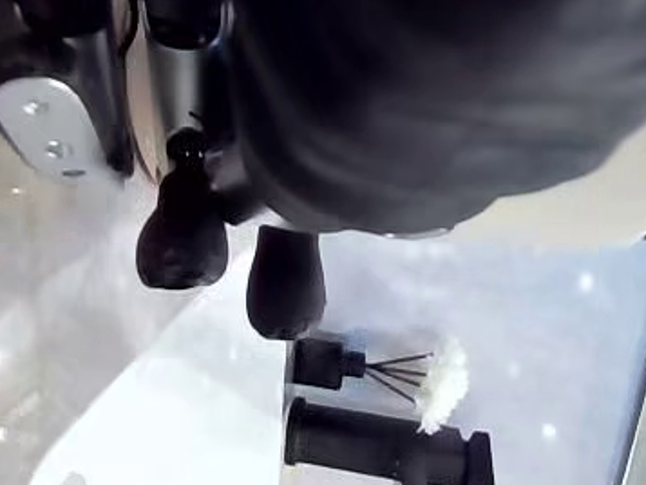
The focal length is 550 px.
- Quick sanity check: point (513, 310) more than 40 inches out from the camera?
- no
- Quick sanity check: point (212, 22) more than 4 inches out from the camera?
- no
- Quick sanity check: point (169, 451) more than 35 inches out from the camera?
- no
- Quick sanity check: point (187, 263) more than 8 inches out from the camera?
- no
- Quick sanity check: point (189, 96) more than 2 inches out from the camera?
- yes
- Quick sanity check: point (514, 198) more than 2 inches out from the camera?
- yes
